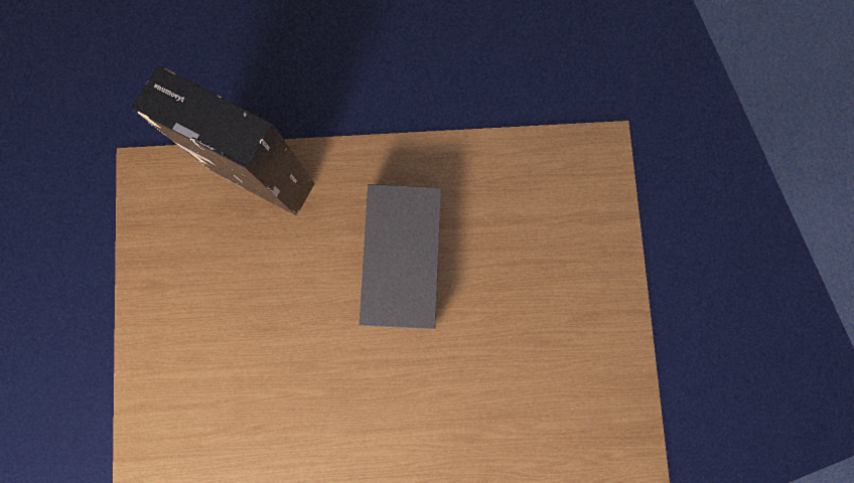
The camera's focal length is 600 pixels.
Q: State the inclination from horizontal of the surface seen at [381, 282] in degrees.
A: 0 degrees
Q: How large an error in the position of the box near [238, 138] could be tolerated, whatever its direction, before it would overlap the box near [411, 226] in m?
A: 0.06 m
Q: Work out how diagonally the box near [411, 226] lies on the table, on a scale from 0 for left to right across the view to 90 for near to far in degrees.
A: 87 degrees
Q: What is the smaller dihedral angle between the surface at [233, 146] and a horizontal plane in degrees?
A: 0 degrees
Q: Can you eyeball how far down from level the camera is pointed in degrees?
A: 82 degrees
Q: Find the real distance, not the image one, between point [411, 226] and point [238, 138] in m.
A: 0.22 m
